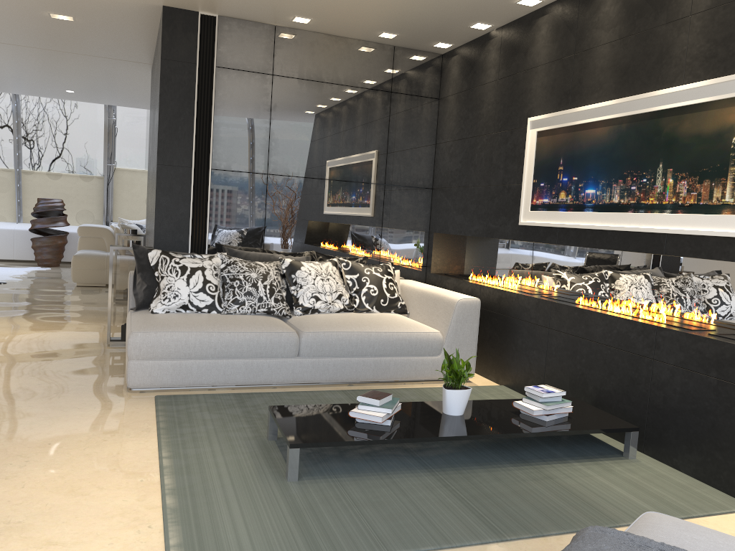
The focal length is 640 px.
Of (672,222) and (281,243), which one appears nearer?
(672,222)

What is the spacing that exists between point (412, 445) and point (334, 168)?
3151 mm

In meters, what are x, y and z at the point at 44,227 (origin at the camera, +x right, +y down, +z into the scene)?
(-5.72, -0.85, 11.28)

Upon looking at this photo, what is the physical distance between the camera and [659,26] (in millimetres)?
3658

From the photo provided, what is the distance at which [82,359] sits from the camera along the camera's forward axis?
16.5ft

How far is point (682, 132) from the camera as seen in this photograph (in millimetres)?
3469

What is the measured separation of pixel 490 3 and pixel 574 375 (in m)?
2.77

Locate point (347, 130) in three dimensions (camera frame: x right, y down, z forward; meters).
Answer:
(-0.18, -1.36, 5.96)

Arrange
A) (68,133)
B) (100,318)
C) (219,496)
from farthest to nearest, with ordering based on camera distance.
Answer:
(68,133), (100,318), (219,496)

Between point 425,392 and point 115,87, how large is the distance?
7123mm

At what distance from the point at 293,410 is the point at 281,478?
0.52 meters

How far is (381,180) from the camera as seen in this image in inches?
241

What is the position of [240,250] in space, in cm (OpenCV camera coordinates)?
(-108, -21, 539)

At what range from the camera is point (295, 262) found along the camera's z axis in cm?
529

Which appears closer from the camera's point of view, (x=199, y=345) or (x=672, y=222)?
(x=672, y=222)

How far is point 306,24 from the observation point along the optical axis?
18.2 feet

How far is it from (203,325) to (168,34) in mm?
2593

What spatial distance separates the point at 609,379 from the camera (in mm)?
3946

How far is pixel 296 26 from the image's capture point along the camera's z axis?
5.62 meters

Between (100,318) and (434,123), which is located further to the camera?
(100,318)

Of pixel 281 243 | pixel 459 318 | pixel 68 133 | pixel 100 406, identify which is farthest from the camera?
pixel 68 133

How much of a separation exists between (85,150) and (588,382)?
434 inches

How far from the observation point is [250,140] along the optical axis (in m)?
5.66
